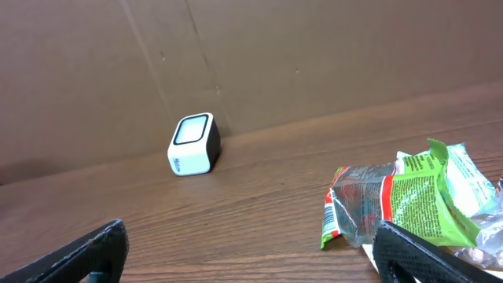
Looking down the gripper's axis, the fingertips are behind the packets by 5 inches.
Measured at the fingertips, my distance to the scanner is 17 inches.
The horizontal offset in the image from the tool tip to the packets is 6 inches right.
